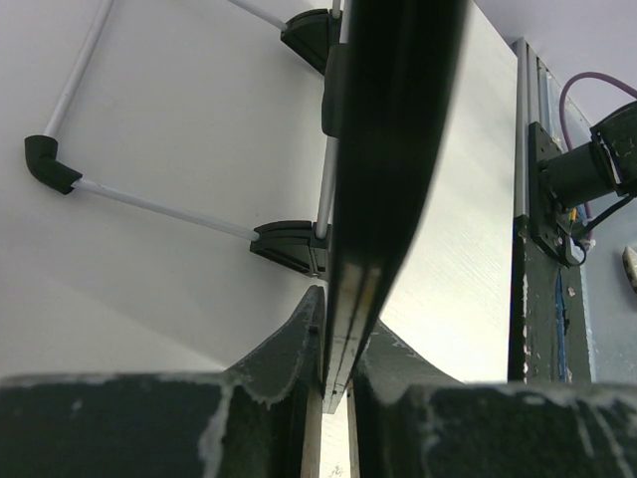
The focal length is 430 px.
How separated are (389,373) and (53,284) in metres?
0.151

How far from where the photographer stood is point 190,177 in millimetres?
223

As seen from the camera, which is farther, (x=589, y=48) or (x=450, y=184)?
(x=589, y=48)

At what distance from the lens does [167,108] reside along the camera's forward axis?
0.753ft

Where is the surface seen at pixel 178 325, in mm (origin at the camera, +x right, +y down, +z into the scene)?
(-62, 38, 194)

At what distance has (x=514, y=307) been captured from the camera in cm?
37.4

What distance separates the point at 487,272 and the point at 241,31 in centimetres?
26.9

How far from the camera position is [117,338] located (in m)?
0.178

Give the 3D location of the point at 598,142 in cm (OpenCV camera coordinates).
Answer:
(29.1, -10.0, 42.9)

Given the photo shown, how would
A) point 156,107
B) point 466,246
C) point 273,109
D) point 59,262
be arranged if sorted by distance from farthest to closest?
1. point 466,246
2. point 273,109
3. point 156,107
4. point 59,262

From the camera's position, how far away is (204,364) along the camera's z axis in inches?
7.67

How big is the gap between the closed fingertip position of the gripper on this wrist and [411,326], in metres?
0.151

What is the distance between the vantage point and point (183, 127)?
23.1 centimetres

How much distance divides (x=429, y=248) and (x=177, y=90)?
20.4 cm

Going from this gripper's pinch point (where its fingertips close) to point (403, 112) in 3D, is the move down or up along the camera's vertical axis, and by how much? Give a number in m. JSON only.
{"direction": "up", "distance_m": 0.032}

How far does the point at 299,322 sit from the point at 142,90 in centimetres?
17.4

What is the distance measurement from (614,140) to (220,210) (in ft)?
1.301

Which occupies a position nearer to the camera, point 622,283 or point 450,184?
point 450,184

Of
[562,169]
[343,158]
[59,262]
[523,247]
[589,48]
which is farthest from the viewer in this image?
[589,48]

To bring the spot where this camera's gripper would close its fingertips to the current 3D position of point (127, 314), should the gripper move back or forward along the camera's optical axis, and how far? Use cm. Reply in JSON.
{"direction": "forward", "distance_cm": 3.4}

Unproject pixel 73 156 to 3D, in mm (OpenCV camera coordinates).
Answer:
(-107, -36, 192)

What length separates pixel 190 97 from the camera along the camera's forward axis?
241 millimetres

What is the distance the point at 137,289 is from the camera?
0.622ft

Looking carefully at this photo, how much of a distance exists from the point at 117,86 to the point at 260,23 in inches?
4.81

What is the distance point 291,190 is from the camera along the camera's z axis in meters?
0.262

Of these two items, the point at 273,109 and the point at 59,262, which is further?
the point at 273,109

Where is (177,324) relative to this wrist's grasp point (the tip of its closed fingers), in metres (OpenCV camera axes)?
(-0.068, 0.019, 0.045)
